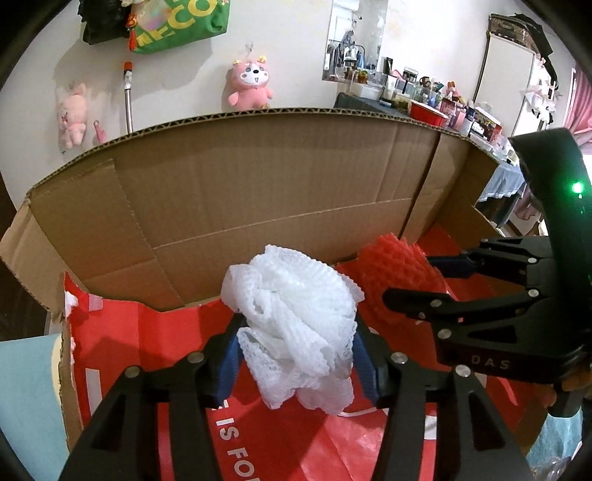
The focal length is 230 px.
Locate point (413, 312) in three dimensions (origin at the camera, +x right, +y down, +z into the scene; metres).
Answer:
(0.073, 0.034, 0.125)

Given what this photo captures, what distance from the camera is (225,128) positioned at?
8.6cm

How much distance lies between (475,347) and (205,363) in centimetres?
10.9

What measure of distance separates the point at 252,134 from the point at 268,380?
0.371ft

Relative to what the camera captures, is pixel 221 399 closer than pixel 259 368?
Yes

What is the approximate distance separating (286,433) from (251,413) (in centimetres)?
2.7

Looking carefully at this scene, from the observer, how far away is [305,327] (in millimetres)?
95

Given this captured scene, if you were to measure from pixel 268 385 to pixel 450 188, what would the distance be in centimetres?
23.6

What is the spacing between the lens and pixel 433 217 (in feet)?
0.715

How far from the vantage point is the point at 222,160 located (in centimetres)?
9.7

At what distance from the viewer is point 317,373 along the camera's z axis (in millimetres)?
88

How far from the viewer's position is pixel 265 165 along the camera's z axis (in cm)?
10.9

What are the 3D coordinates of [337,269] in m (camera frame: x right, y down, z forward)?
(0.037, 0.011, 0.203)

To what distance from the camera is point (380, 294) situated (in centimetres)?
16.4

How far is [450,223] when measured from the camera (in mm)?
211

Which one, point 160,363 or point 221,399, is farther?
point 160,363

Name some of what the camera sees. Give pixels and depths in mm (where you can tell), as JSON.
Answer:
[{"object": "white foam net ball", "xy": [296, 325]}, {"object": "teal cloth", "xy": [26, 399]}, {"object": "cluttered table", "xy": [424, 108], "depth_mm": 644}, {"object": "red roll", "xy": [395, 266], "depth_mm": 158}, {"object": "open cardboard box", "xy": [258, 200], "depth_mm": 123}]

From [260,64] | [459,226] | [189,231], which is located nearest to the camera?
[189,231]
